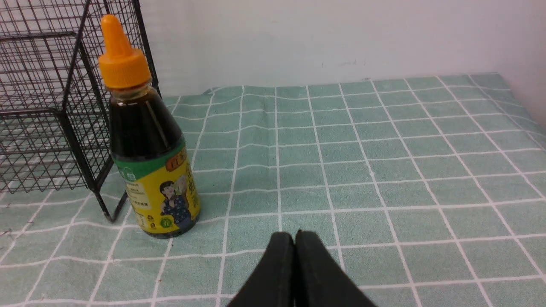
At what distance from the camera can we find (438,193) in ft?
1.167

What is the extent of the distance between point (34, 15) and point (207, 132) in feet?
0.907

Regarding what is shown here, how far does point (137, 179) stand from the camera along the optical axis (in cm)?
28.4

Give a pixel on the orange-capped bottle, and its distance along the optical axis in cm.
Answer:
(149, 140), 27.0 cm

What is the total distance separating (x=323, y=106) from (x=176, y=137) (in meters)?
0.262

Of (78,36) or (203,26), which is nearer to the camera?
(78,36)

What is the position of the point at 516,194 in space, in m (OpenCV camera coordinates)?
(0.211, 0.030, 0.348)

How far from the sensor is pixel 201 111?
520mm

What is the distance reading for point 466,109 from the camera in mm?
477

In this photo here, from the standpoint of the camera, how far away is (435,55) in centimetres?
55.5

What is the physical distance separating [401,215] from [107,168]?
0.270 m

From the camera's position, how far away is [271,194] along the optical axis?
371 mm

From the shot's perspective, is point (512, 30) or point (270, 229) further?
point (512, 30)

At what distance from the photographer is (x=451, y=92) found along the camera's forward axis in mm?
517

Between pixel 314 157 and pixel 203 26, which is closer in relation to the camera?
pixel 314 157

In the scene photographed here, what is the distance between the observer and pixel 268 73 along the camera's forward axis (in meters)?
0.562

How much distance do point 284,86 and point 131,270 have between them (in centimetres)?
35.4

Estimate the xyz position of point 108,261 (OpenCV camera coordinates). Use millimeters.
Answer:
(-141, 83, 318)
